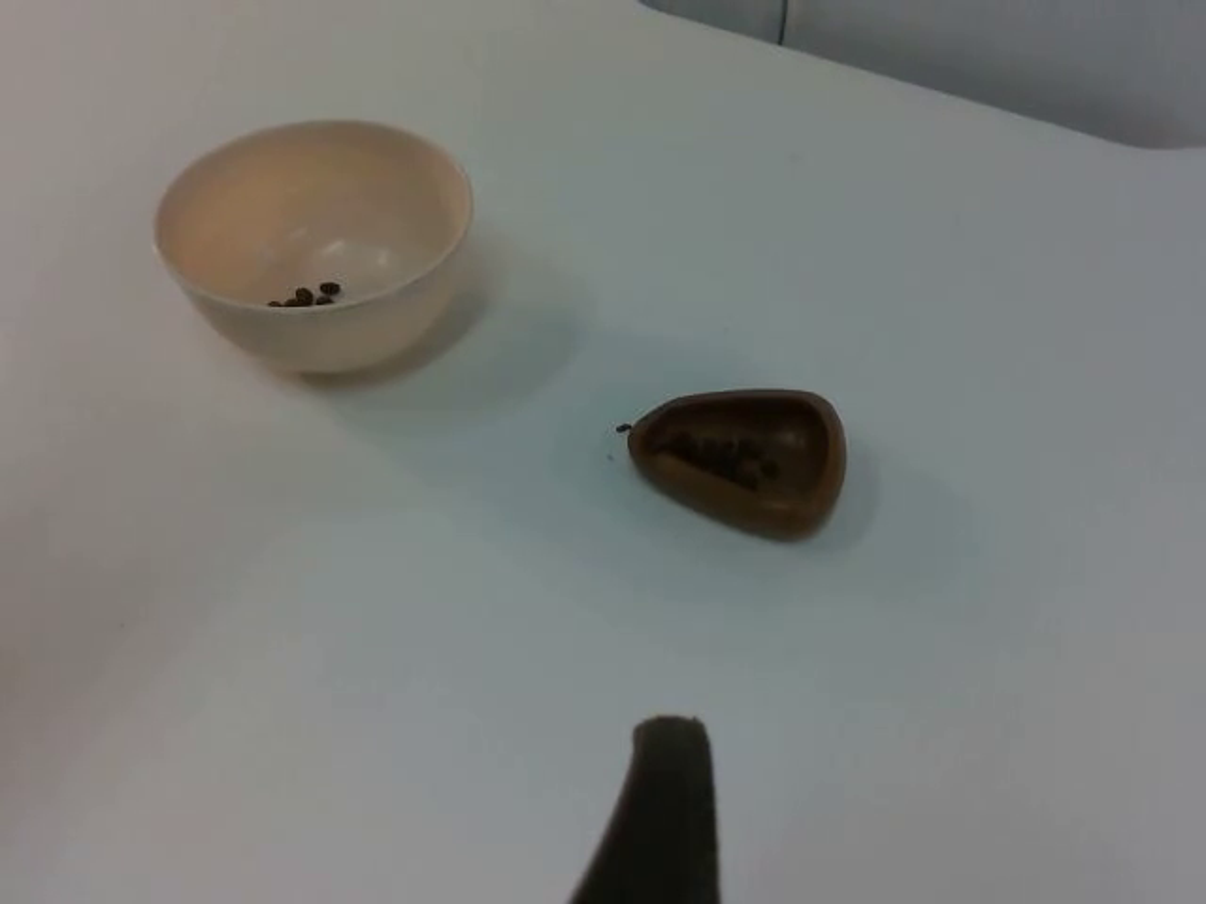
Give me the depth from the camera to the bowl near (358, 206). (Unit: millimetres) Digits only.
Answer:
594
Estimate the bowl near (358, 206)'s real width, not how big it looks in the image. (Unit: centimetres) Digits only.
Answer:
13.4
